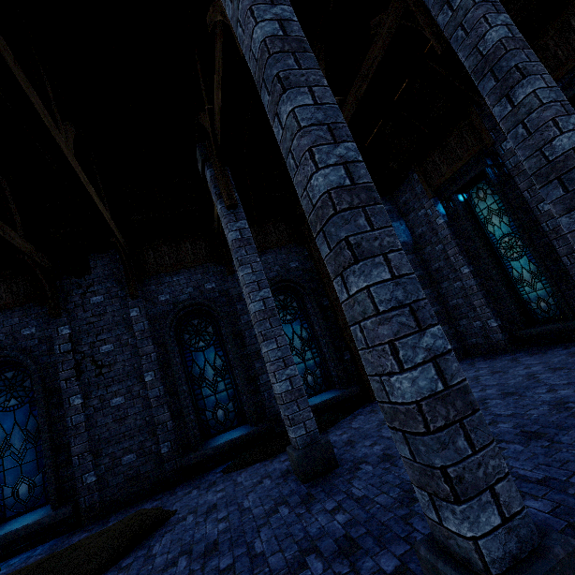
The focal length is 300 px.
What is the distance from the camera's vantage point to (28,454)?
7.68m

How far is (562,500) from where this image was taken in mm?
2838

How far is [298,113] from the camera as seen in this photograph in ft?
8.21

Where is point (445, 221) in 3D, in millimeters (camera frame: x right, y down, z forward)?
(5585, -2338, 10642)

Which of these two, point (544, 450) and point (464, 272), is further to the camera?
point (464, 272)

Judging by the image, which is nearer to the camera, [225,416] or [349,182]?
[349,182]

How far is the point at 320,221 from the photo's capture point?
2.47 m

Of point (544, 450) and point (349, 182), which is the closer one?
point (349, 182)

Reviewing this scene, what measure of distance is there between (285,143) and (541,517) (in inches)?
162

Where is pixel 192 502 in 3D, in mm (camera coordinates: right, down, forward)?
(-1981, 4481, 6225)

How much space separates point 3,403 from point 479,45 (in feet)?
40.7

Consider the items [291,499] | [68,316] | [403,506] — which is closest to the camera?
[403,506]

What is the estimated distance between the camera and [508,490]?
1.89 metres

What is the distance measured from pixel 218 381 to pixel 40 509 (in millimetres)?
5064

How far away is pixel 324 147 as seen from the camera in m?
2.44

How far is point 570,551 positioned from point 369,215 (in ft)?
7.91

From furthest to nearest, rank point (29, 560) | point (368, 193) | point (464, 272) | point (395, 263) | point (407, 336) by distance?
point (464, 272) > point (29, 560) > point (368, 193) > point (395, 263) > point (407, 336)

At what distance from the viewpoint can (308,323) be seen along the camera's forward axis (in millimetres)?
10532

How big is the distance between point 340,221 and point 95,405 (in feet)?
28.8

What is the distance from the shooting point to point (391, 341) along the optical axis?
205cm

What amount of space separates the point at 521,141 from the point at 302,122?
3.02 meters

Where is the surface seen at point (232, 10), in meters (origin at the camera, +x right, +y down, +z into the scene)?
(-0.57, -2.88, 3.12)

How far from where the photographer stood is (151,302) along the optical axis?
9.15 metres
